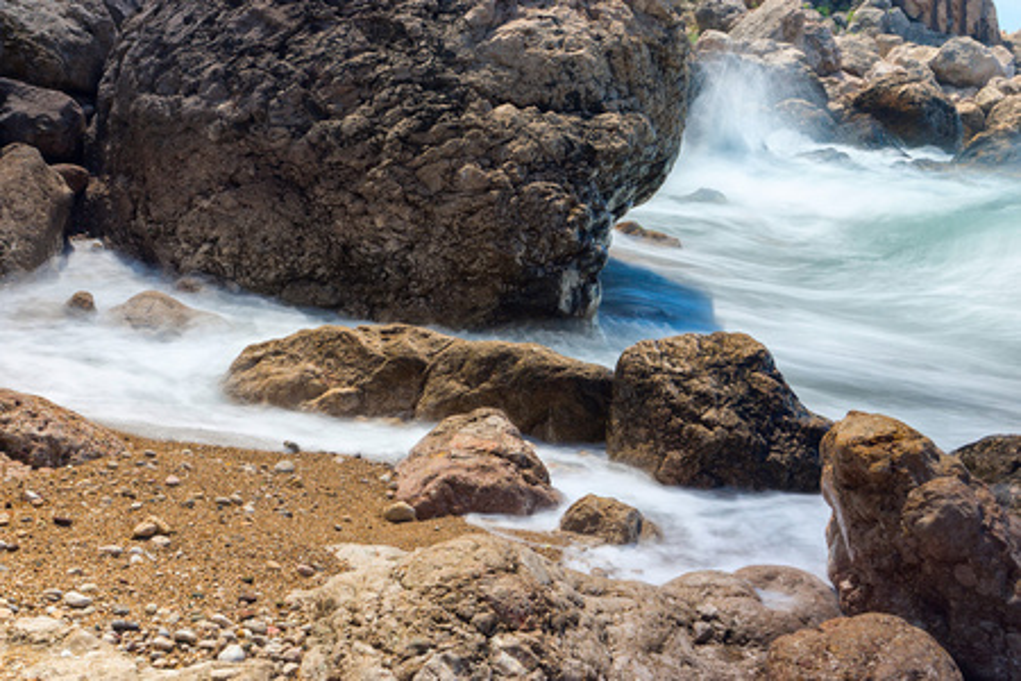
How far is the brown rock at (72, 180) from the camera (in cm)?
818.8
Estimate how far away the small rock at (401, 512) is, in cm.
406.4
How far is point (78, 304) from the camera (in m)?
6.66
